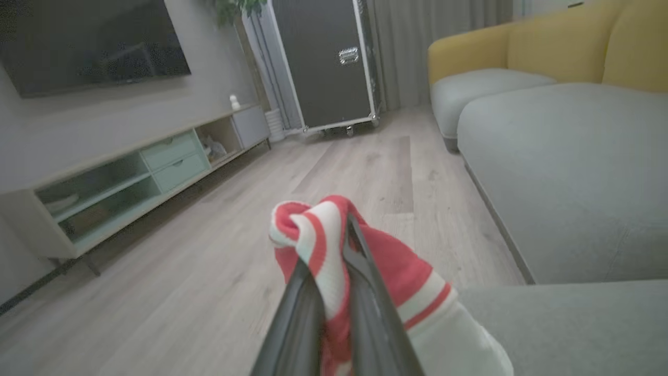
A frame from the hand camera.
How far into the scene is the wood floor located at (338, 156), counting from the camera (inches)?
I'd say 80.8 in.
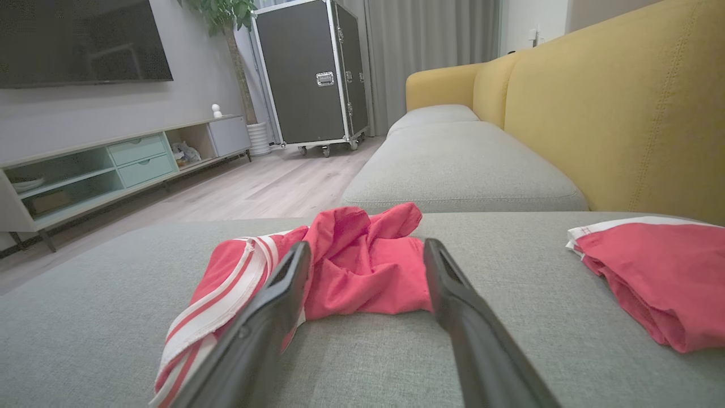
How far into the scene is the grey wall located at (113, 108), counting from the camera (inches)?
I'd say 80.9 in.
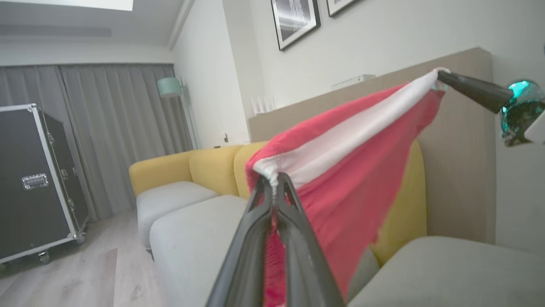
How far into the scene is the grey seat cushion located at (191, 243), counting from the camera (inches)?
I'd say 32.6 in.
